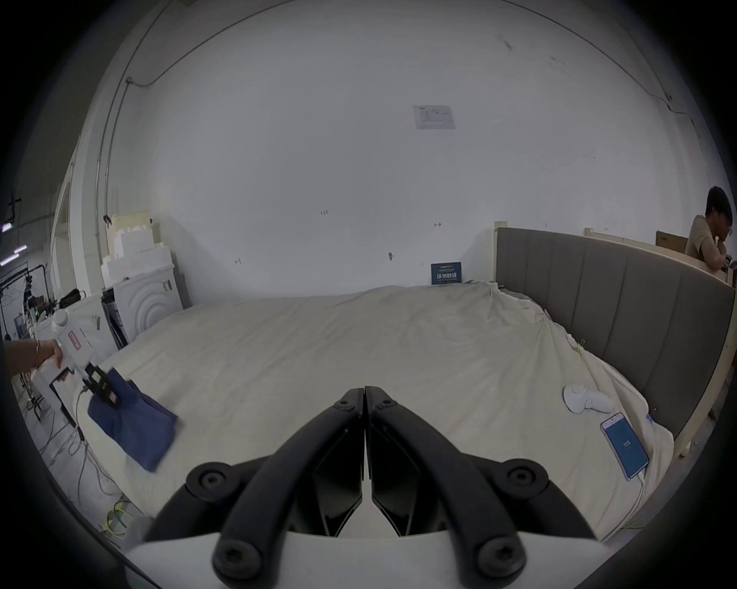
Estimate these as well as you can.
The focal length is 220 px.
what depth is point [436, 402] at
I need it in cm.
39.4 cm
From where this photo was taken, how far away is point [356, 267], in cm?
120.7 cm
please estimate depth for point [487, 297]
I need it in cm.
83.3 cm
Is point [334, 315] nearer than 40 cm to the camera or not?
Nope
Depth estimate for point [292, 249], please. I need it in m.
1.205 m
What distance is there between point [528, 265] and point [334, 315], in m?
0.815 m
